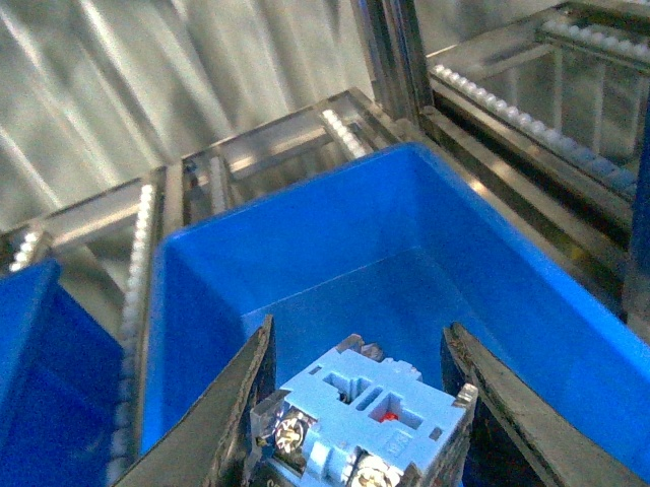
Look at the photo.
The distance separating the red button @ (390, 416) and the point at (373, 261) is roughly 551 mm.
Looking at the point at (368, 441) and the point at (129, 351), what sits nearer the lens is the point at (368, 441).
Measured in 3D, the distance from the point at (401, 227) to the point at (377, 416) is 545 mm.
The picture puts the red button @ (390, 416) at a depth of 79 mm.
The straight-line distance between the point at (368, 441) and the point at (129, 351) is 614 mm.
